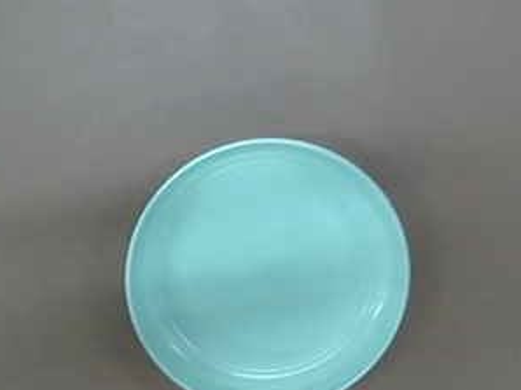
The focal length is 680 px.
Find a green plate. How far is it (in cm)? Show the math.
Pixel: (270, 271)
Edge pixels: (168, 375), (366, 177)
Size in pixels = sqrt((366 - 168)^2 + (375 - 177)^2) = 280 px
Actual size: about 19.8 cm
Distance = focal length * actual size / size in pixels = 680 * 19.8 / 280 = 48.1 cm
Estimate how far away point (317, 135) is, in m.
0.481
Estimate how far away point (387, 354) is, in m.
0.511
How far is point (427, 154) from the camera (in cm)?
48.5
